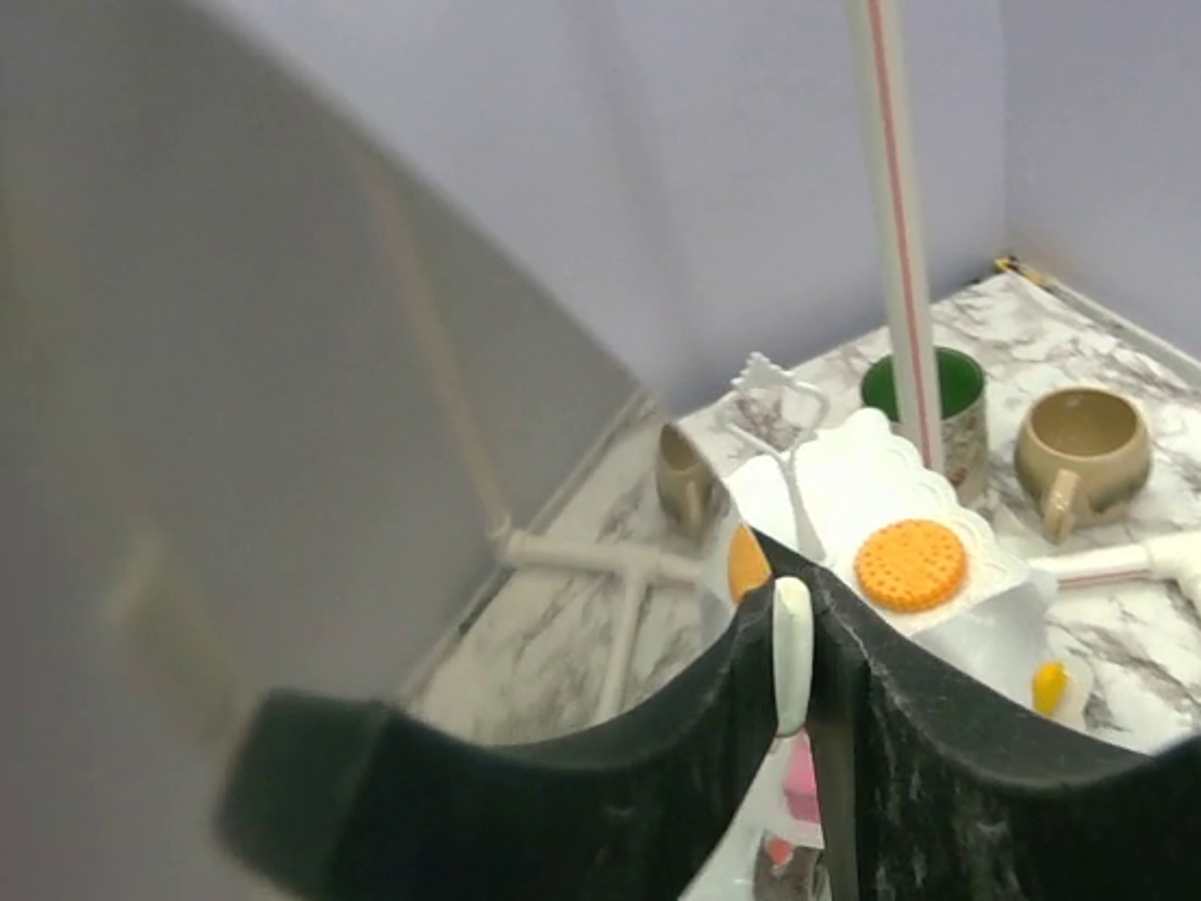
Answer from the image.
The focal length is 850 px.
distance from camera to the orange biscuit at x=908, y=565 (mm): 380
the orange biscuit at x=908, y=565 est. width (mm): 49
